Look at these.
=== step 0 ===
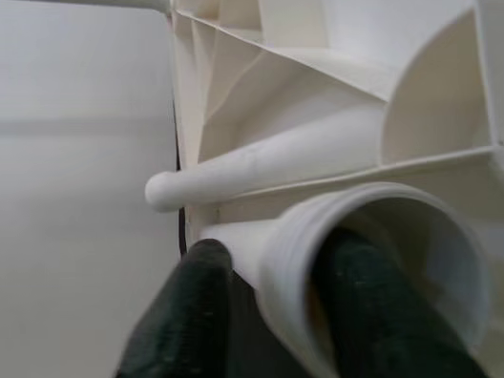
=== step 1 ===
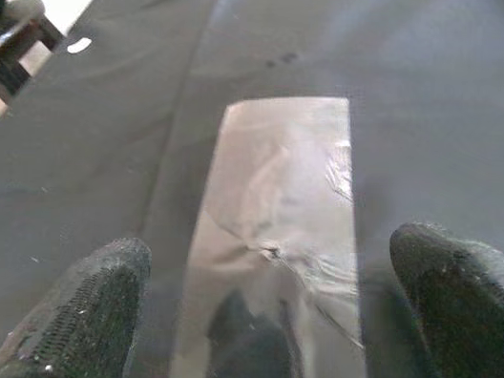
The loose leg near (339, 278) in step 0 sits 72 mm from the camera.
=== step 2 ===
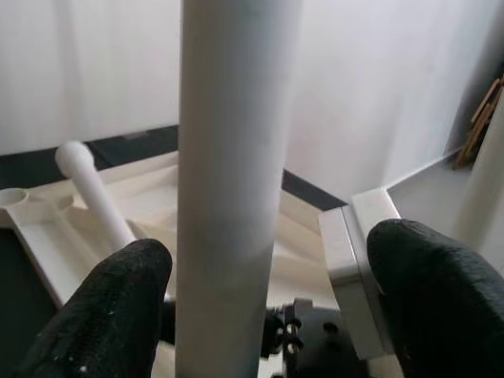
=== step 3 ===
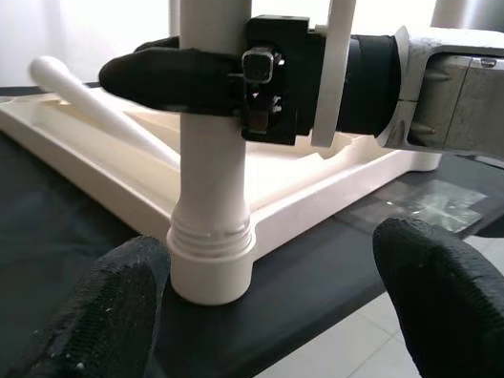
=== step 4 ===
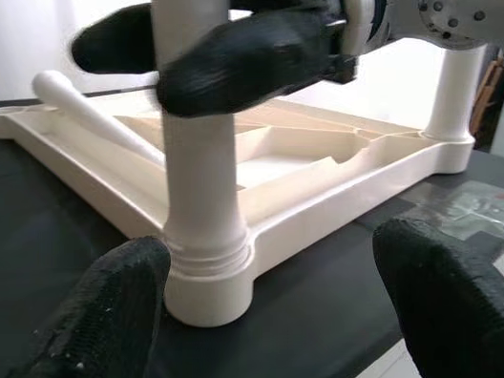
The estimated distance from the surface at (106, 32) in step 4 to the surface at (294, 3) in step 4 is 85 mm.
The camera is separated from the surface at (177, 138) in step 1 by 206 mm.
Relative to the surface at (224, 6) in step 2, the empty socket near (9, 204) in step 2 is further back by 429 mm.
